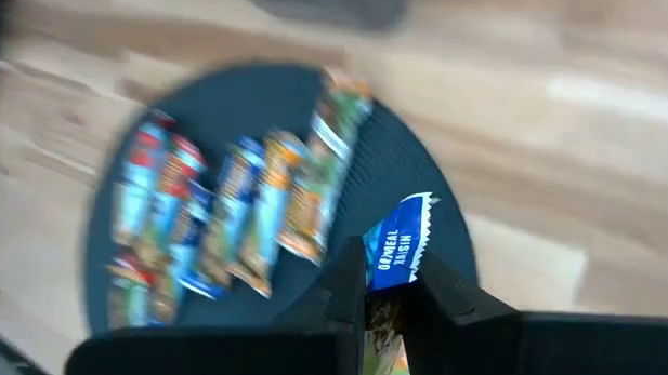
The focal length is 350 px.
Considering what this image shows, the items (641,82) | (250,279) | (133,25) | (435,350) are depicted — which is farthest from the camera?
(133,25)

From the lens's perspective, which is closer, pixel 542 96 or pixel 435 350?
pixel 435 350

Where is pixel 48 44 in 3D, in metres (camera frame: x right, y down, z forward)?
(-0.313, -0.157, 0.390)

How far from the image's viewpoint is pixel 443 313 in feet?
0.20

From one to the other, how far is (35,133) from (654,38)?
0.56 m

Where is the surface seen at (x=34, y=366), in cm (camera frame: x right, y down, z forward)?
(-33.8, 20.3, 40.2)

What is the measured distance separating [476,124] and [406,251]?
0.580 ft

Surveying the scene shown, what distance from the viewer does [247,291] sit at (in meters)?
0.30

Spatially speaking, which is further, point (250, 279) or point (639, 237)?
point (250, 279)

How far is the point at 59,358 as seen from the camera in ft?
1.27

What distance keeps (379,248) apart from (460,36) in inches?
7.93

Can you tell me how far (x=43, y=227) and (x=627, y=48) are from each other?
0.55m

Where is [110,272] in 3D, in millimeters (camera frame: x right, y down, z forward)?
(-224, 86, 356)

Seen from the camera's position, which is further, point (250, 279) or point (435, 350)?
point (250, 279)

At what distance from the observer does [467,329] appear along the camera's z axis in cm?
5.3

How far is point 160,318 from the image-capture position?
32.1cm

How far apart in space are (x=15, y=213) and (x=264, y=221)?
345 mm

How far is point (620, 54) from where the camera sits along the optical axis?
0.20 m

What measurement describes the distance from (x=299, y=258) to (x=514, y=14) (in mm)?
232

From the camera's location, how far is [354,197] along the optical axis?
10.43 inches

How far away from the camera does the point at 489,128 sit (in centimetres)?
23.3

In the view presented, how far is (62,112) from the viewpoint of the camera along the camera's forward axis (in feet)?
1.26

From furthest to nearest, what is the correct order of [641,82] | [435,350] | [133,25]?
[133,25] > [641,82] > [435,350]
